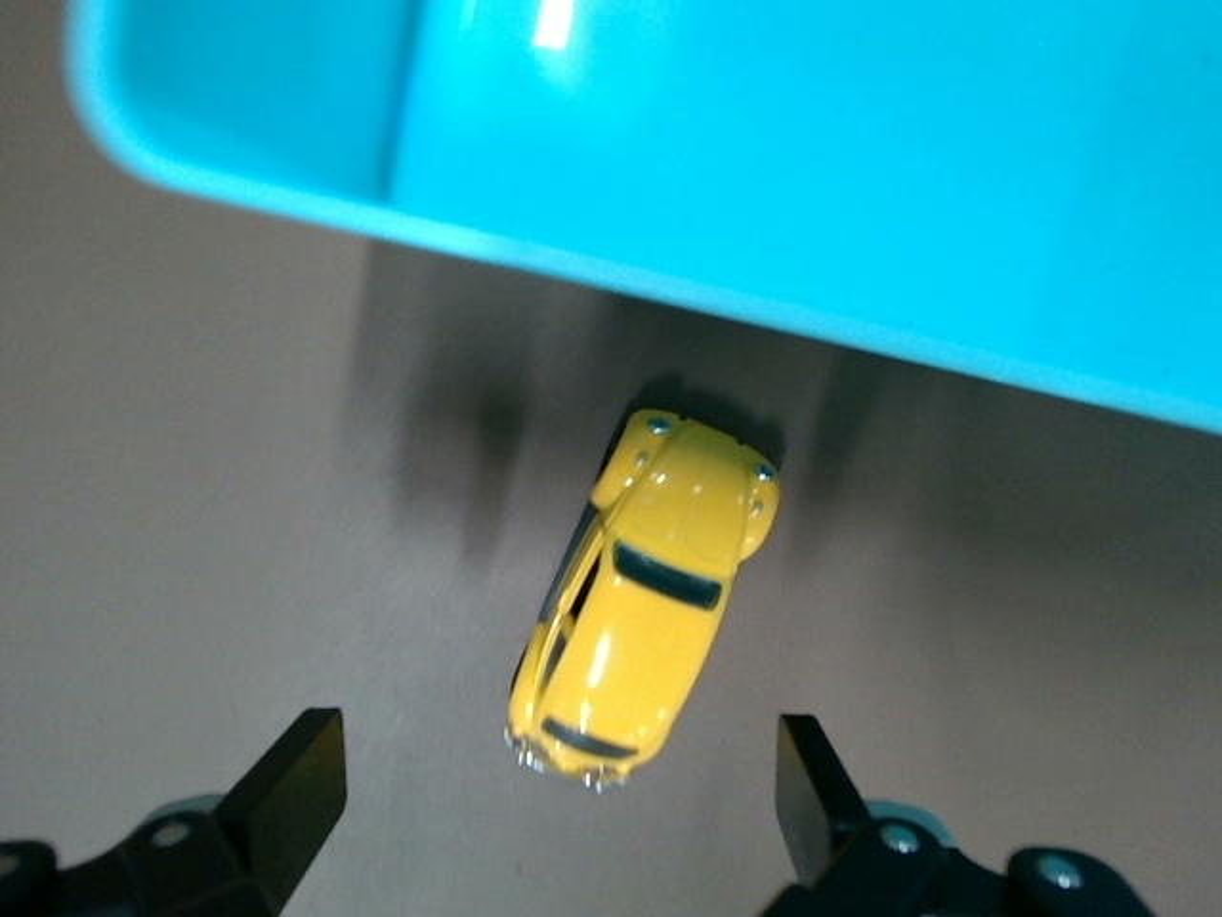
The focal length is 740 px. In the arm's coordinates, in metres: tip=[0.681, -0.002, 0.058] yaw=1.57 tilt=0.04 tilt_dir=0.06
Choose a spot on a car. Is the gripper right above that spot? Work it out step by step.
Car: pixel (644, 618)
Going straight down, the gripper lands at: (572, 676)
Error right in the image ≈ 0.019 m
Error up in the image ≈ 0.016 m
Image right, in the arm's axes = (cos(yaw), sin(yaw)) = (cos(1.57), sin(1.57)) = (0.001, 1.000)
Image up, in the arm's axes = (-sin(yaw), cos(yaw)) = (-1.000, 0.001)
Move = error right * image right + error up * image up = 0.019 * (0.001, 1.000) + 0.016 * (-1.000, 0.001) = (-0.016, 0.019) m
New position = tip + move = (0.681, -0.002) + (-0.016, 0.019) = (0.665, 0.017) m
Length of the move = sqrt((-0.016)^2 + 0.019^2) = 0.025 m
Lined up (within 0.02 m)? 0.025 >= 0.02, so no
